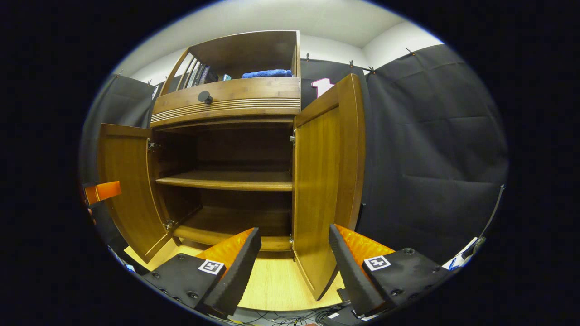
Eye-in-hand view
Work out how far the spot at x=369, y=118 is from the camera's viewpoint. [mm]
1123 mm
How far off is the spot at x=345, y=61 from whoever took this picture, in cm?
112.4 cm
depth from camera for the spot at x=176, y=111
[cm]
38.9 cm
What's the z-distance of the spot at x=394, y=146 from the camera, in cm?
85.8 cm
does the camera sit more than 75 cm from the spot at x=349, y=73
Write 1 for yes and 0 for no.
1
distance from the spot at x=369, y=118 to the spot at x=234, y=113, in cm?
117.9 cm
